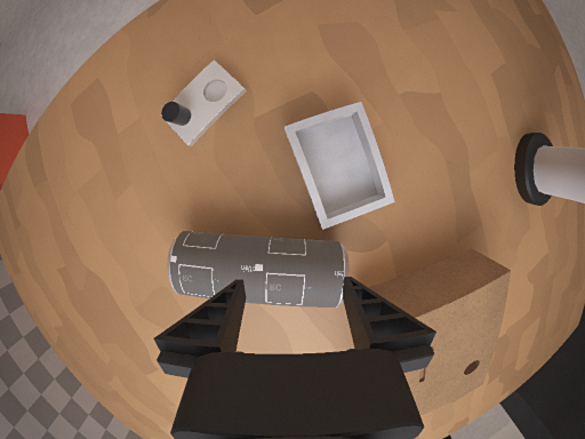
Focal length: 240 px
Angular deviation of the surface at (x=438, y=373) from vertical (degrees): 90
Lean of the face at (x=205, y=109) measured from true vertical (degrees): 90
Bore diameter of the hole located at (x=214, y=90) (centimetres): 2
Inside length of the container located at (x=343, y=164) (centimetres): 7
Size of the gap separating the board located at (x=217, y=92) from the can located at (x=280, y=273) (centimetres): 7
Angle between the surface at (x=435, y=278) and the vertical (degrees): 0
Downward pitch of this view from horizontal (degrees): 77
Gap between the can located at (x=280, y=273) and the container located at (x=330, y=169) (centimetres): 1
